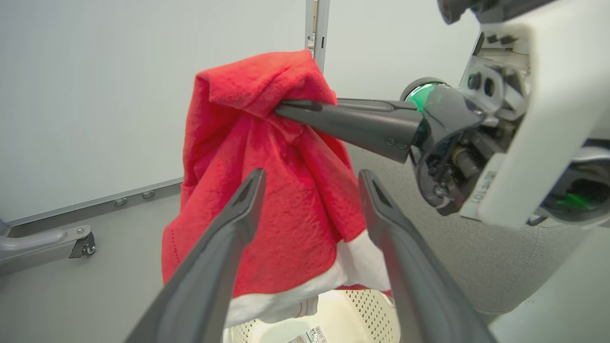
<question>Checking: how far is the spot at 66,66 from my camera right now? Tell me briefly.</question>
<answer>50.2 centimeters from the camera.</answer>
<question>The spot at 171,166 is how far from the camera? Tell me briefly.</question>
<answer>The depth is 75.1 centimeters.</answer>
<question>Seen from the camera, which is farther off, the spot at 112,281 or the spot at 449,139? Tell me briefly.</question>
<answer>The spot at 112,281 is further away.</answer>
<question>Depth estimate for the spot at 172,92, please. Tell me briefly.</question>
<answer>Maybe 64.3 centimeters.</answer>
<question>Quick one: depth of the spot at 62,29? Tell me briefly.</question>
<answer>It's about 46.6 centimeters away.</answer>
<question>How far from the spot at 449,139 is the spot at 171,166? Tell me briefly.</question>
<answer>Straight line: 81.5 centimeters.</answer>
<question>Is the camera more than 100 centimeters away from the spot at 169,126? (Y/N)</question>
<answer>N</answer>
